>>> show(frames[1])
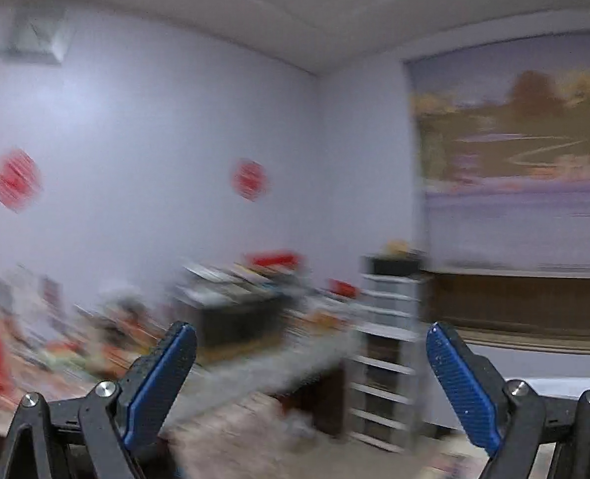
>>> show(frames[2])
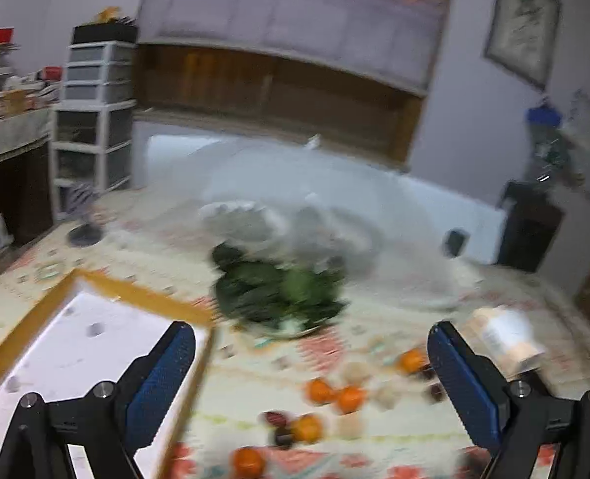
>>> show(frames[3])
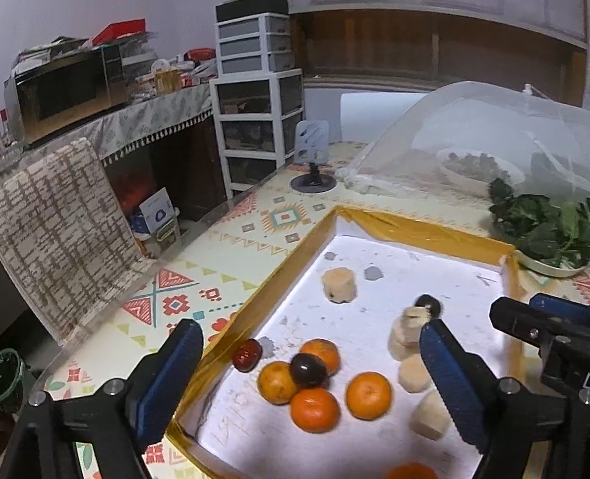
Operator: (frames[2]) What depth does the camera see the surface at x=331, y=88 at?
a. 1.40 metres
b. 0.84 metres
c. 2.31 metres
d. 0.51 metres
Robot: a
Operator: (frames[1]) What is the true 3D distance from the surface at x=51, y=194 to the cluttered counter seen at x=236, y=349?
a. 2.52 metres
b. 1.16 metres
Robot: b
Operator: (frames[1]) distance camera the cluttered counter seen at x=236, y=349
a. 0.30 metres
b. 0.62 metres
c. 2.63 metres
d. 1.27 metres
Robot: d
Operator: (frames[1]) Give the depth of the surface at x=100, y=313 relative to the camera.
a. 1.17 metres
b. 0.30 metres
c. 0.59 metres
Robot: a
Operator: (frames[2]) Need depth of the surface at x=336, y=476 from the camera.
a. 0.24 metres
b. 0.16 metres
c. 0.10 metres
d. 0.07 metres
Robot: a
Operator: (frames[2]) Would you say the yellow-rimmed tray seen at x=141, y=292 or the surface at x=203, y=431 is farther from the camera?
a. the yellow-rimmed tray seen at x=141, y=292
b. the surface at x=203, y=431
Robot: a
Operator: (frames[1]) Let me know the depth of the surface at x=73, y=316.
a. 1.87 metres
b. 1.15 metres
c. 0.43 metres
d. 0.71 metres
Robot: b
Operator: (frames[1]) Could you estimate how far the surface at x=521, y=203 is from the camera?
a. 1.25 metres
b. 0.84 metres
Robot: a
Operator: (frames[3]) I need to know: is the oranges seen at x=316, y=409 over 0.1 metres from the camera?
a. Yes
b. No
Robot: a
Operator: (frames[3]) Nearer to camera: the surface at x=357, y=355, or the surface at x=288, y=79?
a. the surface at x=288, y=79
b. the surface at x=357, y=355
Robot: b
